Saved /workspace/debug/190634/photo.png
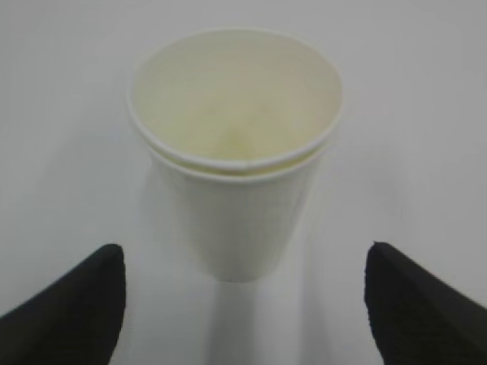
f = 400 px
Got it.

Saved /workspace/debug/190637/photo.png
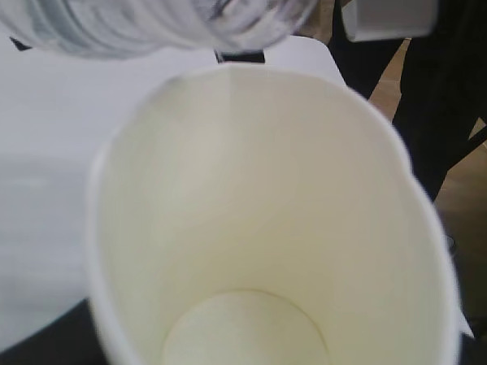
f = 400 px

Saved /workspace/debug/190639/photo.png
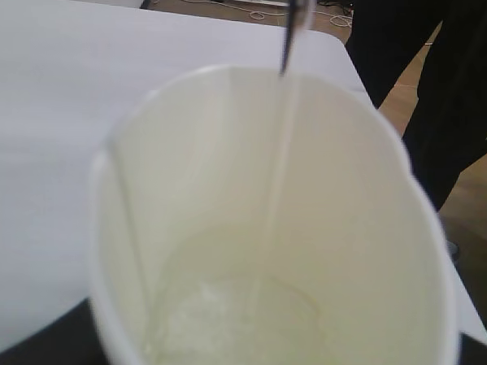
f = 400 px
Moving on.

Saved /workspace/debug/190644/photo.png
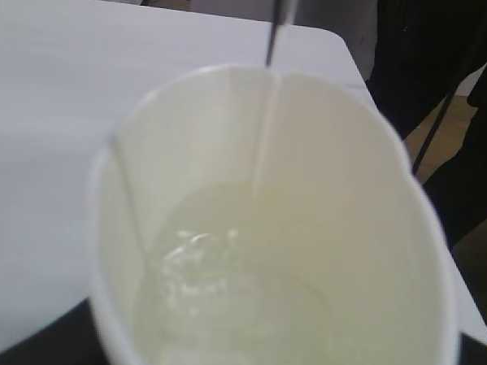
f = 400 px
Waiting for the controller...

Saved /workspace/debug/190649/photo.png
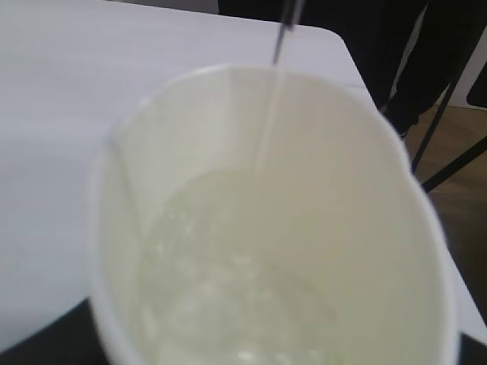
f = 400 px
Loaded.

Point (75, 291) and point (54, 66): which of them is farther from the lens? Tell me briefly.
I think point (54, 66).
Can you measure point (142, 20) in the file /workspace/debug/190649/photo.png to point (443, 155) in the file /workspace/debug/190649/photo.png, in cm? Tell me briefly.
It's about 132.1 centimetres.
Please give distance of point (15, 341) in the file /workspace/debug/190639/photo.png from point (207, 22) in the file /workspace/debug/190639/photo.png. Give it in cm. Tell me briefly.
That's roughly 35.7 centimetres.
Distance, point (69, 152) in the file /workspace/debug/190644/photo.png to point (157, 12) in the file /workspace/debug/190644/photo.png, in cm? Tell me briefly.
Around 24.3 centimetres.
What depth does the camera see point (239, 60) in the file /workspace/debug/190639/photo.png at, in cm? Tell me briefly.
I'd estimate 36.8 centimetres.
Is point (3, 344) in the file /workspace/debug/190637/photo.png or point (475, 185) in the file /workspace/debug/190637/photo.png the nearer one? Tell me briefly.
Point (3, 344) in the file /workspace/debug/190637/photo.png, it seems.
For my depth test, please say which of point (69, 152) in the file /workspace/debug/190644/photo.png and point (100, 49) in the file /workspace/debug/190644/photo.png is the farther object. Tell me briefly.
Probably point (100, 49) in the file /workspace/debug/190644/photo.png.
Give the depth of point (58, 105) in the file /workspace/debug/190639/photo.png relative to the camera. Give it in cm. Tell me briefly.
About 27.6 centimetres.
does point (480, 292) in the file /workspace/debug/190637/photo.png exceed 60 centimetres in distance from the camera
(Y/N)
Y.
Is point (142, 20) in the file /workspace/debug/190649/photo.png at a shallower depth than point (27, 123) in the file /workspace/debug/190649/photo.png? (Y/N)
N.
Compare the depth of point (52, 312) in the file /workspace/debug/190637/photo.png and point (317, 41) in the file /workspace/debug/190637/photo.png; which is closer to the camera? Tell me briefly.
Point (52, 312) in the file /workspace/debug/190637/photo.png, it seems.
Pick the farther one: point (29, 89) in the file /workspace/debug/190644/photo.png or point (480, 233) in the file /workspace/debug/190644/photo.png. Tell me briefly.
I'd go with point (480, 233) in the file /workspace/debug/190644/photo.png.
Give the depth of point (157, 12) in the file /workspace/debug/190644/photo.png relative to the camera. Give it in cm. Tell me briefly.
Approximately 41.9 centimetres.
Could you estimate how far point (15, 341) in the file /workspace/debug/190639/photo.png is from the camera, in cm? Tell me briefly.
It's 15.8 centimetres away.
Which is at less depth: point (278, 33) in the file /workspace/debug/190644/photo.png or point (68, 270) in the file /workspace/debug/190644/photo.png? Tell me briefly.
I'd say point (68, 270) in the file /workspace/debug/190644/photo.png.
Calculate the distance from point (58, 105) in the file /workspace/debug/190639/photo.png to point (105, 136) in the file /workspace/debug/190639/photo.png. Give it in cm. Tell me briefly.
Somewhere around 4.8 centimetres.
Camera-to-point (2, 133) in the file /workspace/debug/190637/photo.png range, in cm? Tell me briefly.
The depth is 26.8 centimetres.
